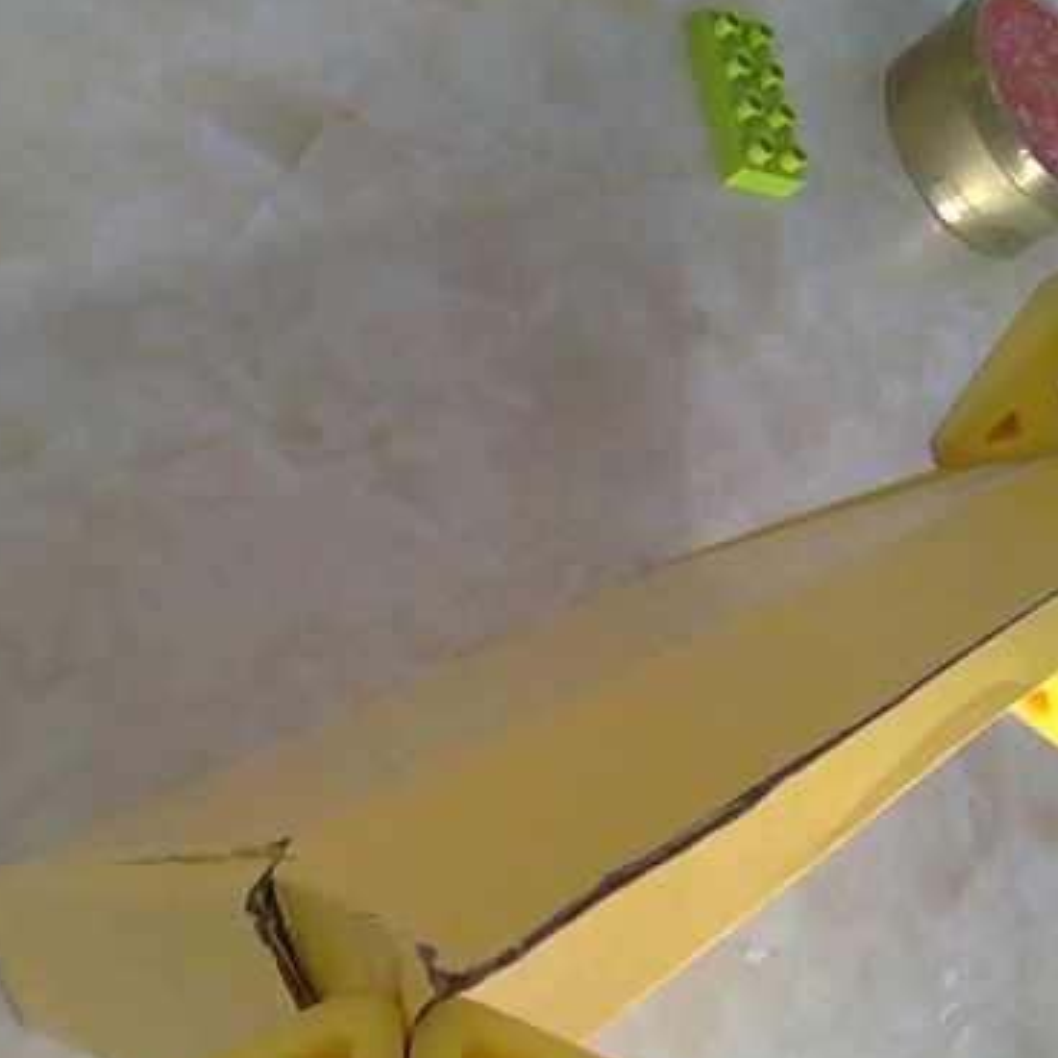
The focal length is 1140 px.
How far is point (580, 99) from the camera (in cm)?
35.7
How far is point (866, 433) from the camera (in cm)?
39.0
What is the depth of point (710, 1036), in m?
0.294
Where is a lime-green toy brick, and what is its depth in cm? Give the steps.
Location: (739, 73)
Endpoints: (723, 13), (771, 194)
Apparent size = sqrt((771 - 723)**2 + (194 - 13)**2) = 187 px
Real size ~ 6.4 cm
Depth = focal length * real size / apparent size = 1140 * 6.4 / 187 = 39.0 cm
